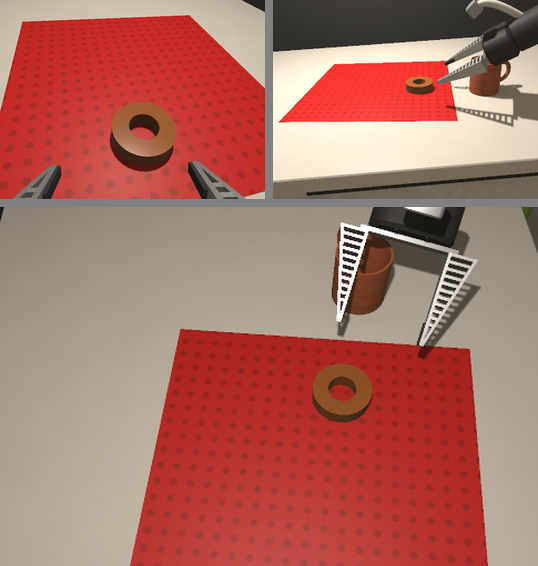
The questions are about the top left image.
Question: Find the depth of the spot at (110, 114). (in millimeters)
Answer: approximately 231 mm

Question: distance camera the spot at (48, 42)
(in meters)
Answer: approximately 0.322 m

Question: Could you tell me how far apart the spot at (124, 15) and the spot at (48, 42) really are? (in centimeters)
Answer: approximately 18.5 cm

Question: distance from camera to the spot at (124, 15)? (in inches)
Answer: approximately 16.7 in

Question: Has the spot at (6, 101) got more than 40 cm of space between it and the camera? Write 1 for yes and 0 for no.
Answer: 0

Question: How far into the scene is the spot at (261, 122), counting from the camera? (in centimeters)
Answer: approximately 24.8 cm

